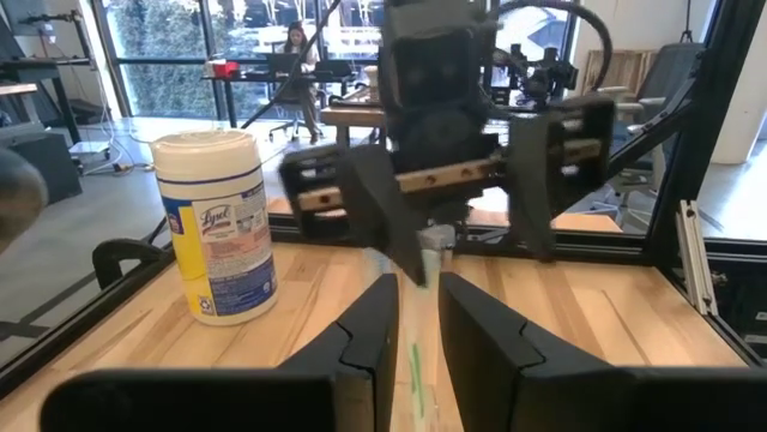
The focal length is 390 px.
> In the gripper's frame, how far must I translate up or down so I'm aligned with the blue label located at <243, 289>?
17.4cm down
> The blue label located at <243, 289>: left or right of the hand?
Left
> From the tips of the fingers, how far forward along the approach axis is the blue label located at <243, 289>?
~29.7cm
